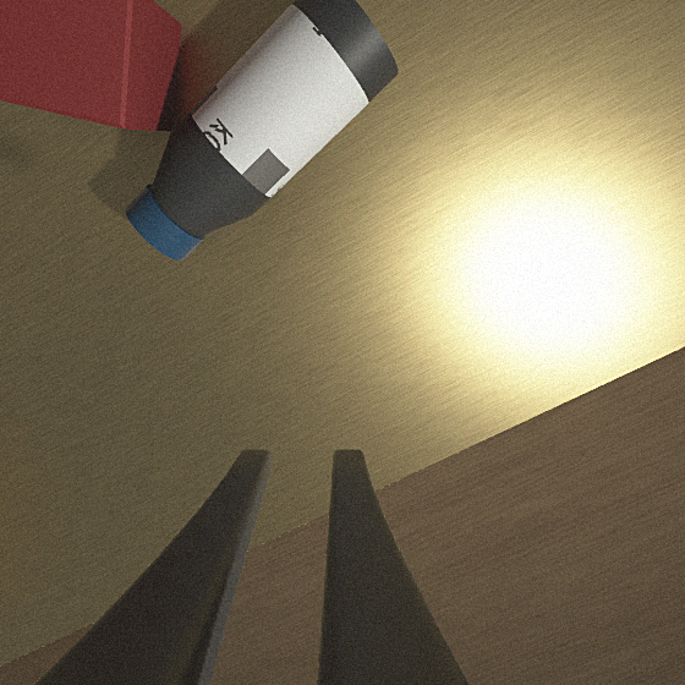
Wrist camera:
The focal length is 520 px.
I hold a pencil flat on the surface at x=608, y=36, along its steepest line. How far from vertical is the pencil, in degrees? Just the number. 90
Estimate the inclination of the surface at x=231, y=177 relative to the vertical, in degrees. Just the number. 72
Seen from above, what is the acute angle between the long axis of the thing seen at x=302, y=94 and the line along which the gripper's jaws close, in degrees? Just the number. 41
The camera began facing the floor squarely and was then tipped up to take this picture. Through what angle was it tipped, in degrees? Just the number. 22
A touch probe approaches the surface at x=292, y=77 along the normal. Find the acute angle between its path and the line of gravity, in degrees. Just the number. 6
